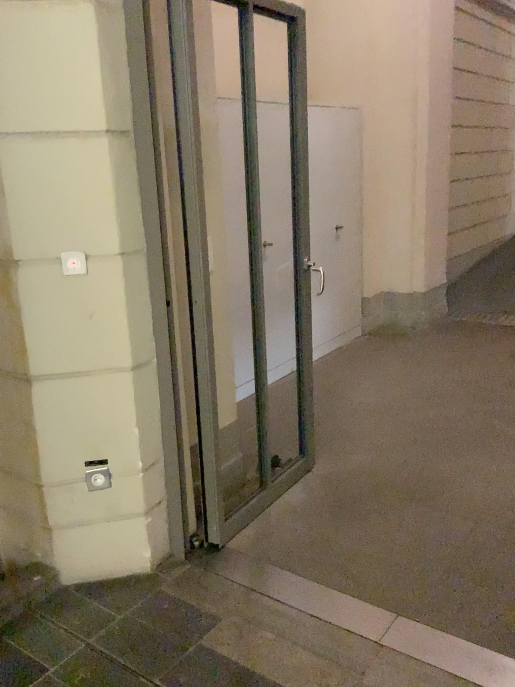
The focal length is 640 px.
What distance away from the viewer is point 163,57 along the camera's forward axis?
2.11 meters

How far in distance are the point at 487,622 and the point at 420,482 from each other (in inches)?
36.9

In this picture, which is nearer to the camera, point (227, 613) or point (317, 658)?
point (317, 658)

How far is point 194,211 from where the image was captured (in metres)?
2.27

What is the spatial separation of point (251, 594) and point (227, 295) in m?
1.23

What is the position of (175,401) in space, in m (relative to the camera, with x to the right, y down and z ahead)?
(-0.31, 0.22, 2.46)

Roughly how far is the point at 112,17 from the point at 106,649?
2009 millimetres

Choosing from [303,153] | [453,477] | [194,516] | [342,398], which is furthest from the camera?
[342,398]

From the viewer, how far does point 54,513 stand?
7.71 ft

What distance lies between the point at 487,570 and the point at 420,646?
49 centimetres

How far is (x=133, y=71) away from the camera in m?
2.08

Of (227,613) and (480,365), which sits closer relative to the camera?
(227,613)

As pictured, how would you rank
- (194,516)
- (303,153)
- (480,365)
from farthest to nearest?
(480,365) → (303,153) → (194,516)

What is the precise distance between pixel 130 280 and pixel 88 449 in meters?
0.63

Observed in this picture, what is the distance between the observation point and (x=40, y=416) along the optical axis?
2.25 metres

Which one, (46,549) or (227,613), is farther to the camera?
(46,549)

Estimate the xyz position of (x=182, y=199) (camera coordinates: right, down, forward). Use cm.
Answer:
(-26, -50, 223)

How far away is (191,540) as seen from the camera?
2566 mm

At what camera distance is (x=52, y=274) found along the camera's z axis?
2136mm

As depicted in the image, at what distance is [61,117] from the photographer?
2014mm

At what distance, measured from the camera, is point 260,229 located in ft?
10.6

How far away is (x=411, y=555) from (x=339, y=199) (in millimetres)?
3079

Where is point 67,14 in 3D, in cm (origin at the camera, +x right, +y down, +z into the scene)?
(-58, -100, 194)
